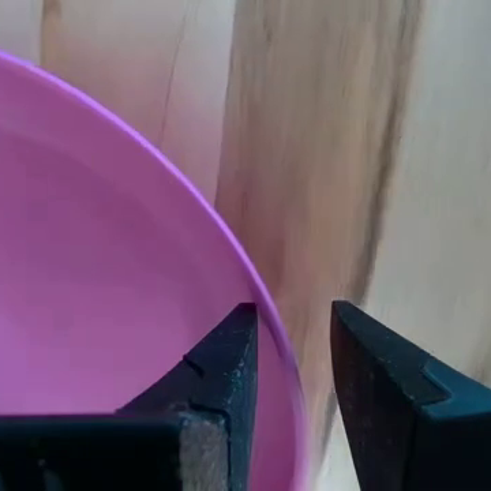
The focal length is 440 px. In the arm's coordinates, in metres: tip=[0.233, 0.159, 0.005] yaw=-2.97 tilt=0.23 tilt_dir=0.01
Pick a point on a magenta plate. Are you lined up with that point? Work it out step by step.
Magenta plate: at (12, 259)
Going straight down, the gripper lands at: (303, 294)
Gap right in the picture ≈ -0.082 m
Gap up in the picture ≈ 0.008 m
Picture right, in the arm's axes = (cos(yaw), sin(yaw)) = (cos(-2.97), sin(-2.97)) = (-0.985, -0.171)
Picture up, in the arm's axes = (-sin(yaw), cos(yaw)) = (0.171, -0.985)
Move = gap right × picture right + gap up × picture up = -0.082 × (-0.985, -0.171) + 0.008 × (0.171, -0.985) = (0.082, 0.006) m
Target = tip + move = (0.233, 0.159) + (0.082, 0.006) = (0.315, 0.165) m
Distance to move = √(0.082² + 0.006²) = 0.082 m
Lined up (within 0.02 m)? 0.082 ≥ 0.02, so no
